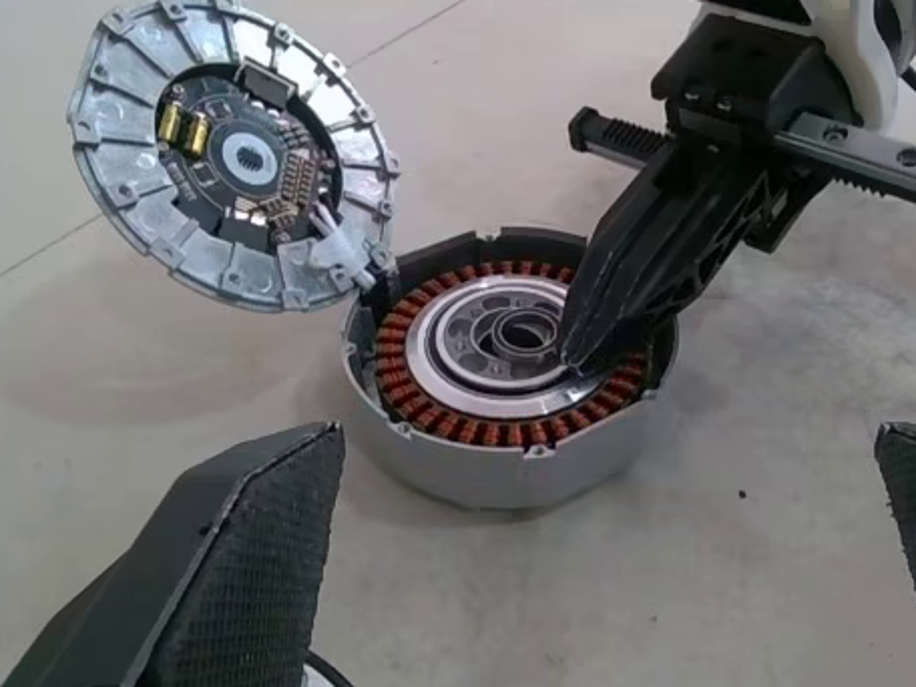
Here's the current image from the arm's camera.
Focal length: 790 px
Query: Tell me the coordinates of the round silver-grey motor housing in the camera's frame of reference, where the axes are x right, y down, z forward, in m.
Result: (-0.015, -0.020, 0.230)
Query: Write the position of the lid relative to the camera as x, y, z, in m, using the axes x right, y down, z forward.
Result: (-0.086, -0.062, 0.214)
